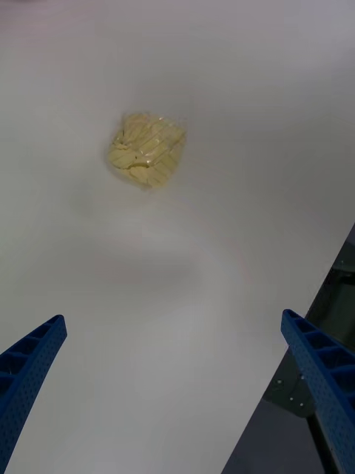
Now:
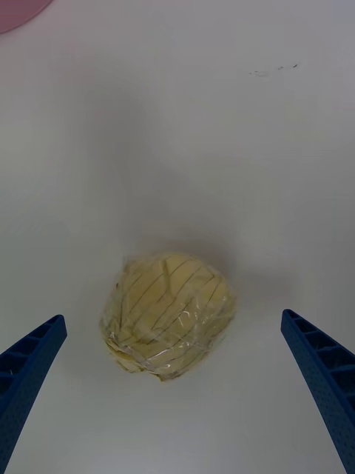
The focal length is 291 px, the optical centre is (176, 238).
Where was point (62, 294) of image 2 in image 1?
[75, 157]
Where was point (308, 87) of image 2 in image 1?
[223, 36]
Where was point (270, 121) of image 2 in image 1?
[203, 54]
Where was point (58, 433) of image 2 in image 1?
[70, 257]
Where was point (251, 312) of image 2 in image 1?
[199, 165]
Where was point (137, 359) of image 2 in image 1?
[133, 149]
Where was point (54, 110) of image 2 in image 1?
[71, 42]
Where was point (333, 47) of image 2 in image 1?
[235, 15]
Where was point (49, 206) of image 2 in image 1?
[67, 100]
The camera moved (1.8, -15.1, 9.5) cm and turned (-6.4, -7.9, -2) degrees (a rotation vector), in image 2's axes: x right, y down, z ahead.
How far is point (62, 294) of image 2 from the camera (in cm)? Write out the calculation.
In image 1: (75, 157)
Lens distortion: small
Corrected for the turn = (75, 157) rotated by (6.4, 7.9, 2) degrees = (119, 122)
Parallax in y = 122 - 294 = -172 px
Pixels from centre = 122 - 238 = -116 px
Depth = (focal length × move down - pixels from centre × move ahead) / parallax = (291 × (-15.1) - (-116) × 9.5) / (-172) = (-4394.1 - (-1102)) / (-172) = -3292.1 / (-172) = 19.1 cm
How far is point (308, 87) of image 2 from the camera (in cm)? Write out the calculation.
In image 1: (223, 36)
Lens distortion: small
Corrected for the turn = (223, 36) rotated by (6.4, 7.9, 2) degrees = (281, -23)
Parallax in y = -23 - 87 = -110 px
Pixels from centre = -23 - 238 = -261 px
Depth = (focal length × move down - pixels from centre × move ahead) / parallax = (291 × (-15.1) - (-261) × 9.5) / (-110) = (-4394.1 - (-2479.5)) / (-110) = -1914.6 / (-110) = 17.4 cm
